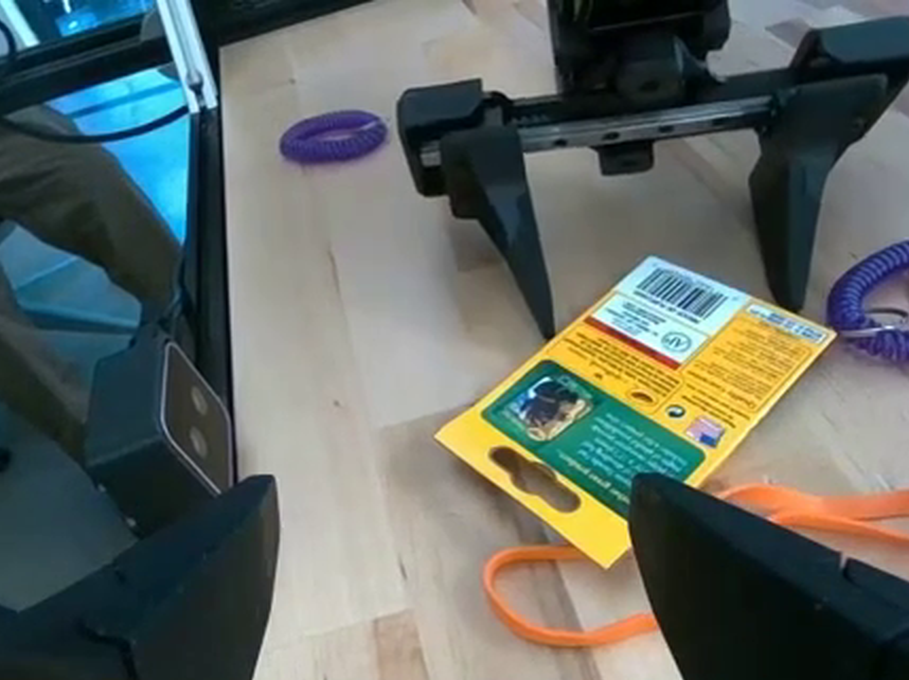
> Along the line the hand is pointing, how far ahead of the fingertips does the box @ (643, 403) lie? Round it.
11 cm
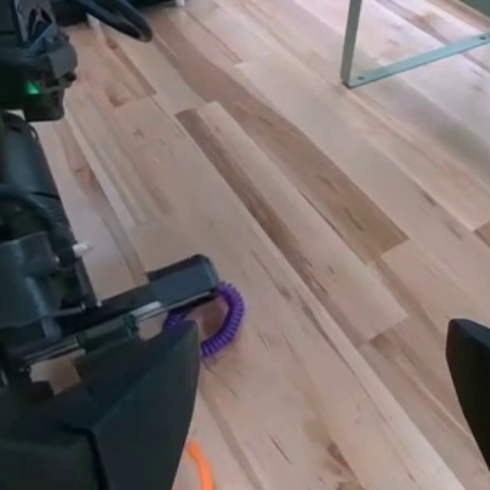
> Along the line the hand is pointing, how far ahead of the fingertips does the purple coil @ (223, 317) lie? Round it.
17 cm
